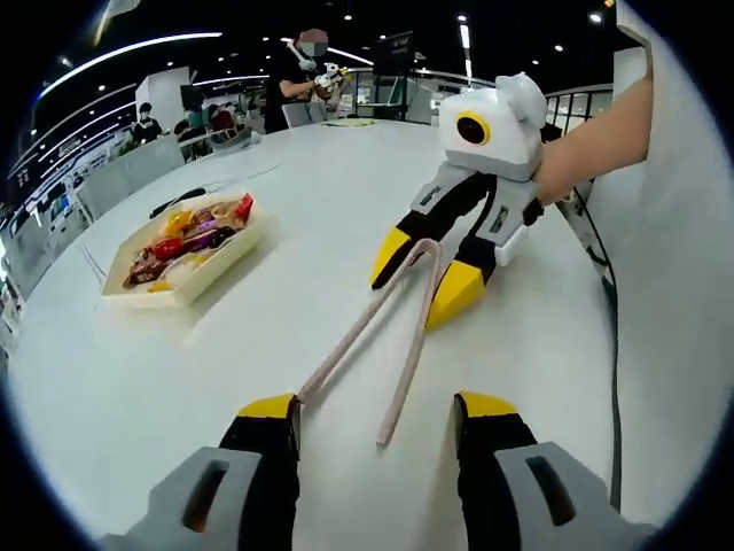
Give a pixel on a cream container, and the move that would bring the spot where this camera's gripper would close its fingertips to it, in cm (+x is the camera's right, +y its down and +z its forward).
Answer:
(212, 276), offset (-12.8, -5.6, 4.4)

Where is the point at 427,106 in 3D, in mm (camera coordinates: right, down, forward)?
(1296, -4203, 4569)

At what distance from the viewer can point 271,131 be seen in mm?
1185

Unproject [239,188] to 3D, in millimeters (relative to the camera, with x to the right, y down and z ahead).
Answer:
(-236, -166, 360)

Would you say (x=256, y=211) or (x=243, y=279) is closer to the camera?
(x=243, y=279)

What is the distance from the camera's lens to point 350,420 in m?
0.113

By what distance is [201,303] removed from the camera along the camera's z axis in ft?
0.542

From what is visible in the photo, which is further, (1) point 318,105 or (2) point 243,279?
(1) point 318,105

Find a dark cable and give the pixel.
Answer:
[616,379]

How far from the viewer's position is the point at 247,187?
1.188 ft

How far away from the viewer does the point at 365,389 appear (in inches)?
5.01

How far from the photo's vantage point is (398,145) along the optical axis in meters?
0.660

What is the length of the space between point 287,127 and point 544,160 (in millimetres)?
1448

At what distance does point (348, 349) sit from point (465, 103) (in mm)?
184

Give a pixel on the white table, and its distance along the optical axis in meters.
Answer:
(275, 172), 0.421 meters

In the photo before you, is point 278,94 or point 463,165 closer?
point 463,165

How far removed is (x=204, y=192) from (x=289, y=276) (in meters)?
0.318

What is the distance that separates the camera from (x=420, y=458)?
98 millimetres

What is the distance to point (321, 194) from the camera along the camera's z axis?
1.067 feet

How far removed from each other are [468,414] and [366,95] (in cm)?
603.2
